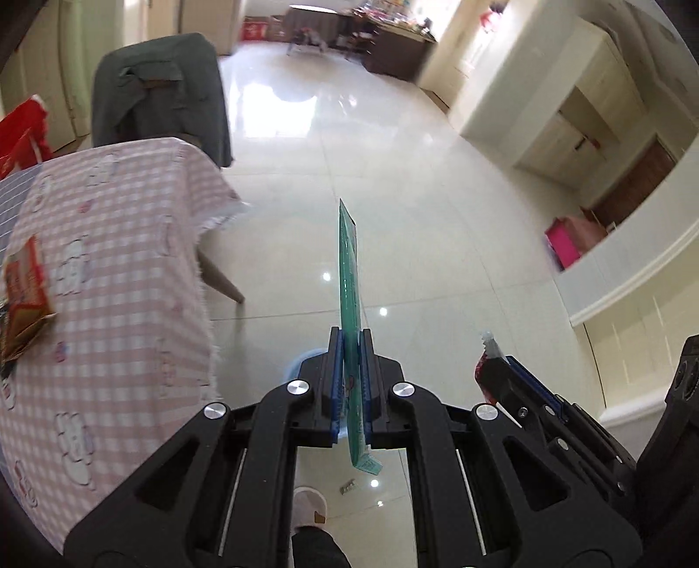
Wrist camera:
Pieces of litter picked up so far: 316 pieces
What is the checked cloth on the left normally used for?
Covering a table
How far is it from the long flat teal wrapper at (348, 279) over to point (439, 116), in meters?
3.06 m
How far do you reckon the small scrap at (348, 485) is from point (311, 406), in meters?
0.94 m
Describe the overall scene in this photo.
The photo looks down into a bright room with a shiny, pale tiled floor. A table with a checked cloth stands on the left beside a chair with a dark garment over it, and a black gripper fills the foreground. Cabinets line the right side, and a cluttered desk is visible in the background.
The long flat teal wrapper at (348, 279) or the small scrap at (348, 485): which one is nearer the camera?
the long flat teal wrapper
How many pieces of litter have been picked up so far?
So far, 316 pieces of litter have been picked up.
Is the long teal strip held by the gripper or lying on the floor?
It is held upright between the gripper's jaws.
